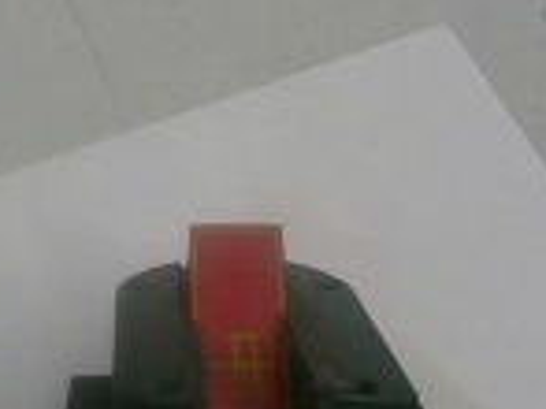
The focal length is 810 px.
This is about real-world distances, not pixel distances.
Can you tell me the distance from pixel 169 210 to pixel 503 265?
57mm

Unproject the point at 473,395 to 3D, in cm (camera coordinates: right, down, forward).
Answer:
(3.1, 3.0, 13.0)

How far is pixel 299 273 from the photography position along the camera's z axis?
10.6cm

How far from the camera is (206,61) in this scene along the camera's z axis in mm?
155

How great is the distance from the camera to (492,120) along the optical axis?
15.5 centimetres

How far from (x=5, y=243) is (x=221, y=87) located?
49 mm

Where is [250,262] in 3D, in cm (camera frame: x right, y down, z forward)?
(-0.3, 0.7, 9.7)

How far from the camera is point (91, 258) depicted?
134mm

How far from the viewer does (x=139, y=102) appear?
14.9 cm

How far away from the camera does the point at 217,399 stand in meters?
0.088

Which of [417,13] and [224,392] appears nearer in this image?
[224,392]

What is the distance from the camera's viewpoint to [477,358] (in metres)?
0.133

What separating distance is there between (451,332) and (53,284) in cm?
6.5

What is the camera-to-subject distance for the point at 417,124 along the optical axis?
0.503 feet

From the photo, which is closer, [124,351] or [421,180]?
[124,351]

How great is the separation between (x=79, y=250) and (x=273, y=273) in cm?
5.0

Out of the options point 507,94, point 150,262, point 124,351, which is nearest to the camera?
point 124,351

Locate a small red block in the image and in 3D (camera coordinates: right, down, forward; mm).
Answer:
(243,377), at (-3, 19, 89)
